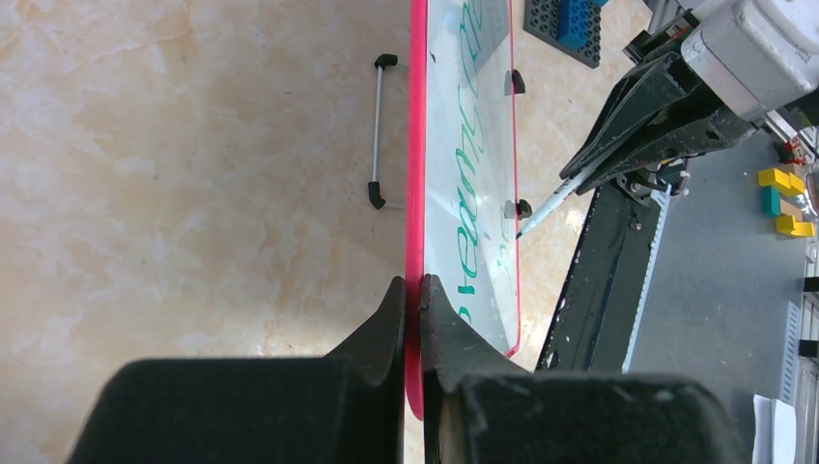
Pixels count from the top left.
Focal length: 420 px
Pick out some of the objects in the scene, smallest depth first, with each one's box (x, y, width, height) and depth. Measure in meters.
white paper: [772, 399, 25, 65], 0.644 m
yellow block: [758, 168, 34, 26], 0.717 m
yellow block: [776, 216, 40, 21], 0.720 m
teal block: [762, 187, 18, 31], 0.722 m
yellow block: [780, 173, 25, 23], 0.744 m

